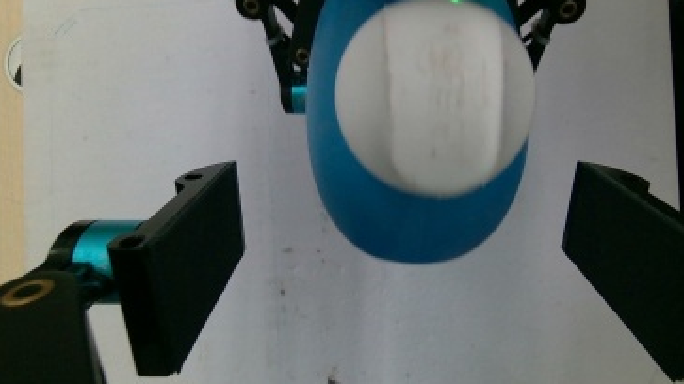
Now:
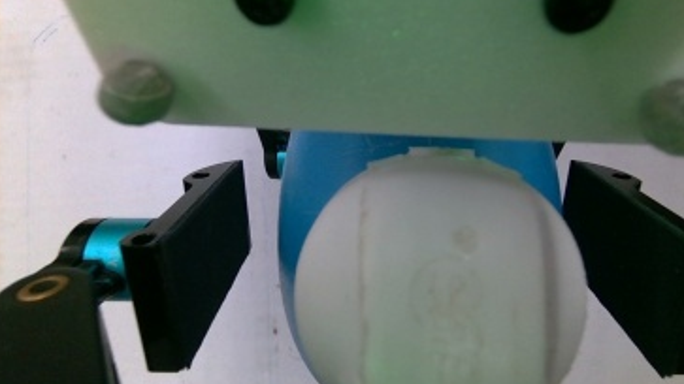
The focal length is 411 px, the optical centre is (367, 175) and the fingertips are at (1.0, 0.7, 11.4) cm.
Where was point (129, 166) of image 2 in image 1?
[145, 145]
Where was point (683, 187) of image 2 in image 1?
[645, 147]
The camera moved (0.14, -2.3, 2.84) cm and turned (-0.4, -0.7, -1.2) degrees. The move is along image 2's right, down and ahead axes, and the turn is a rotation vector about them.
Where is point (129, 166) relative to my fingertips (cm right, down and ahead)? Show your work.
Same point in image 1: (145, 145)
Lens distortion: small
With the camera's turn undone = (145, 145) rotated by (0.4, 0.7, 1.2) degrees = (152, 138)
Shift in y = 138 − 166 = -28 px
Pixels from centre = 138 − 175 = -37 px
Depth = (focal length × move down − pixels from centre × move ahead) ÷ shift = (411 × (-2.3) − (-37) × 2.84) ÷ (-28) = (-945.3 − (-105.08)) ÷ (-28) = -840.22 ÷ (-28) = 30.0 cm
Right of the camera ≈ -17.6 cm
Down from the camera ≈ -0.6 cm
From the fingertips = (right, down, depth) − fingertips = (-17.6, -0.6, 30.0) − (1.0, 0.7, 11.4) = (-18.6, -1.3, 18.6) cm
Between the fingers? no
